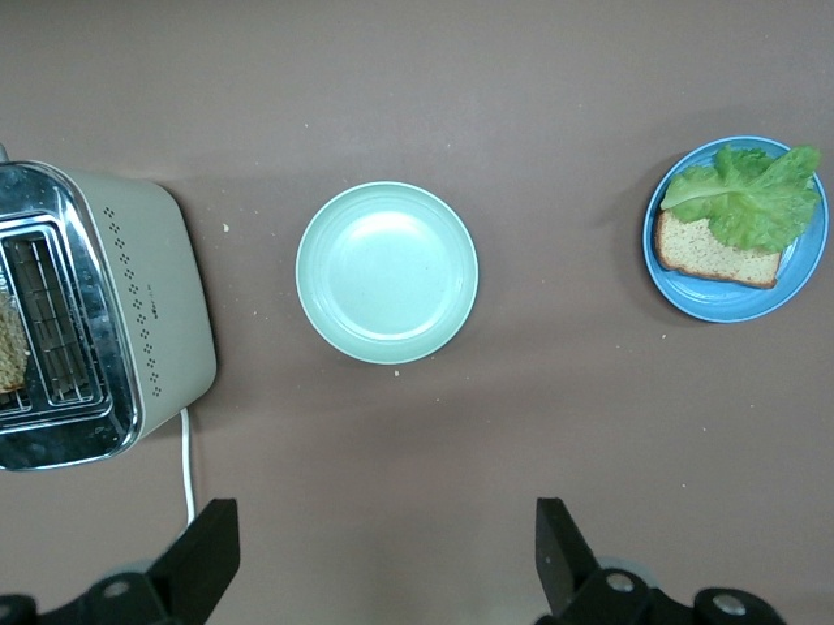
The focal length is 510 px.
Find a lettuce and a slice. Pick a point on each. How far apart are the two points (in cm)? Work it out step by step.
Lettuce: pixel (757, 198), depth: about 51.8 cm
Slice: pixel (687, 248), depth: about 54.5 cm
Offset across the image: about 7.6 cm
Depth offset = 54.5 - 51.8 = 2.7 cm
Total distance = sqrt(offset across the image^2 + depth offset^2) = sqrt(7.6^2 + 2.7^2) = 8.1 cm
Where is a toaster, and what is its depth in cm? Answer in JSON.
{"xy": [99, 276], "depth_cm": 39.4}
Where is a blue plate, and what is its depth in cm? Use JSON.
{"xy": [710, 300], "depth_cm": 56.3}
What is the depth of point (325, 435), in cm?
60.4
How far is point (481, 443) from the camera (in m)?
0.604
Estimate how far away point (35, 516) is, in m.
0.624
